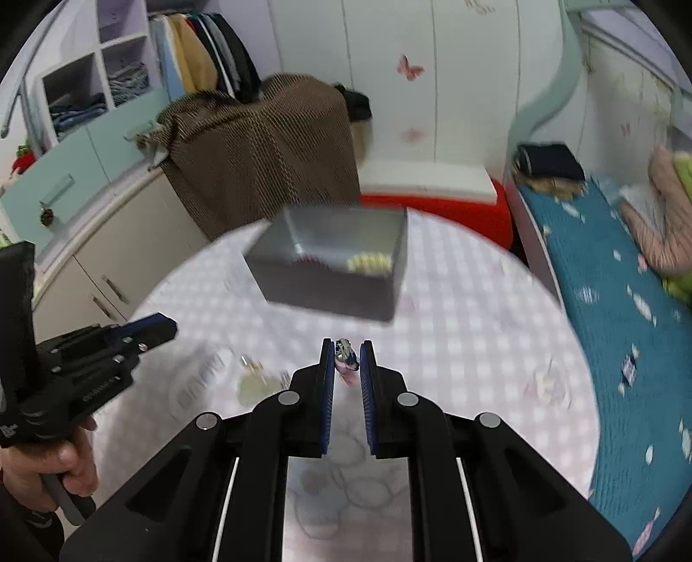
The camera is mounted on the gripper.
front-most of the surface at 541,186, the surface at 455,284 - the surface at 455,284
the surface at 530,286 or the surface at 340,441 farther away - the surface at 530,286
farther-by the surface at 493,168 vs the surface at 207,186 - 378 mm
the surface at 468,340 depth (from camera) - 221 mm
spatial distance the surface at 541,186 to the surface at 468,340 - 1033 mm
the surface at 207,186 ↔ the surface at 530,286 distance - 886 mm
